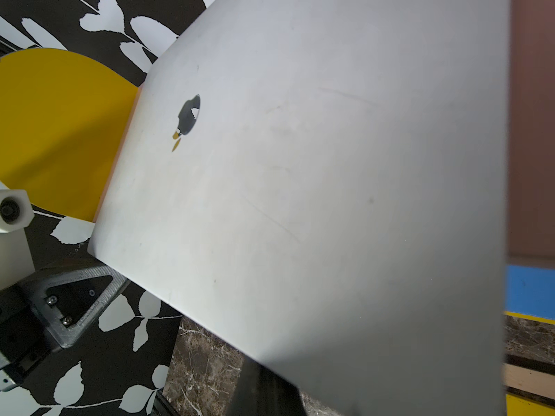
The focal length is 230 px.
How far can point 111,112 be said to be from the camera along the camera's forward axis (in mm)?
321

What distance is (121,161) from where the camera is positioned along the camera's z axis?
0.844 ft

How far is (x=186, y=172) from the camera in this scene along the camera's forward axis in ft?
0.46

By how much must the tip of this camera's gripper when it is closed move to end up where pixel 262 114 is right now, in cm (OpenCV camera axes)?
(-0.2, -9.3, 1.4)

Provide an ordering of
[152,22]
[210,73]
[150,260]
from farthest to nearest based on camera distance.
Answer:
[152,22] > [210,73] > [150,260]

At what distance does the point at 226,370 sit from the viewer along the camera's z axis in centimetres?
58.9

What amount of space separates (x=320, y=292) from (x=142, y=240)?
13.1cm

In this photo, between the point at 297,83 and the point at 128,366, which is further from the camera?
the point at 128,366

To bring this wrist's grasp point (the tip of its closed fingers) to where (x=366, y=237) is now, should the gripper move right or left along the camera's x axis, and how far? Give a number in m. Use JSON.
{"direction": "right", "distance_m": 0.029}

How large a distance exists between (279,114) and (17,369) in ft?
0.83

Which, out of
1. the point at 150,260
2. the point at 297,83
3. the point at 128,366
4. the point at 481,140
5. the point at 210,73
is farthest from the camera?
the point at 128,366

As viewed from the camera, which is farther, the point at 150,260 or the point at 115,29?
the point at 115,29

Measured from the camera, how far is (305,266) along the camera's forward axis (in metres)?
0.07

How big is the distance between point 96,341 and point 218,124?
77.3 centimetres

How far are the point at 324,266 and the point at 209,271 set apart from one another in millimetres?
52

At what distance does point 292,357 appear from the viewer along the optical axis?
68mm

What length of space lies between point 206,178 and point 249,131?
0.03 metres

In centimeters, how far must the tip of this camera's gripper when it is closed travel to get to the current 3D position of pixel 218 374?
64.1

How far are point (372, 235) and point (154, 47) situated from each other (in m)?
0.51

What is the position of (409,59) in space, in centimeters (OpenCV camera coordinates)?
(3.8, -4.0, 7.1)

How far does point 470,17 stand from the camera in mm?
64

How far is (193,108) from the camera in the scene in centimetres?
16.5

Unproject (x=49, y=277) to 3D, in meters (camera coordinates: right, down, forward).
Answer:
(-0.181, 0.052, 0.172)

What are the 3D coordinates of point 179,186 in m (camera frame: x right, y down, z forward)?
(-0.061, -0.012, 0.140)

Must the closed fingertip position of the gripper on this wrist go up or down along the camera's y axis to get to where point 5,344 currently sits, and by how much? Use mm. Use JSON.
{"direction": "down", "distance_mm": 38}

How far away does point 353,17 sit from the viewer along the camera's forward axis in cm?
8.9

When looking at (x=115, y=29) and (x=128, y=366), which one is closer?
(x=115, y=29)
